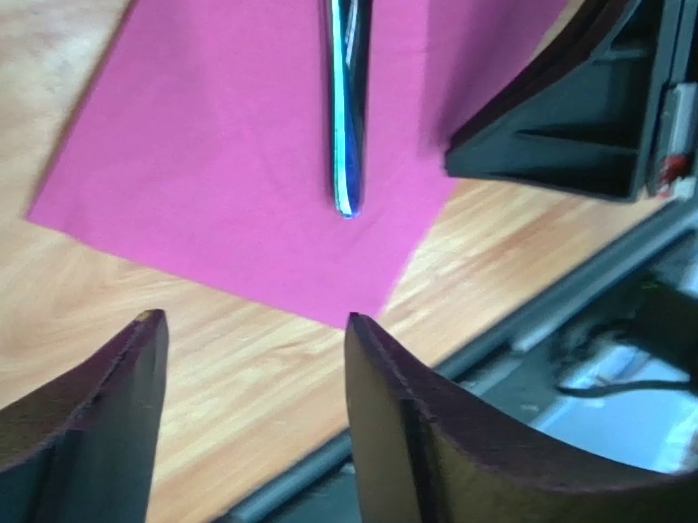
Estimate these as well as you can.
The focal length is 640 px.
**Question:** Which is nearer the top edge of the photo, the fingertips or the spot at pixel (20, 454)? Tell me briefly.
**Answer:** The fingertips are nearer the top of the photo than the spot at pixel (20, 454).

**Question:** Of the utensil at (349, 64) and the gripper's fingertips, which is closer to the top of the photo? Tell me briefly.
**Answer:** The utensil at (349, 64) is nearer the top of the photo than the gripper's fingertips.

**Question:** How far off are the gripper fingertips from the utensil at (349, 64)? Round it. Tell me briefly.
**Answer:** I'd put it at 14 cm.

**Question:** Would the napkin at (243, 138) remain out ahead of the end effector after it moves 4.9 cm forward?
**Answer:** Yes

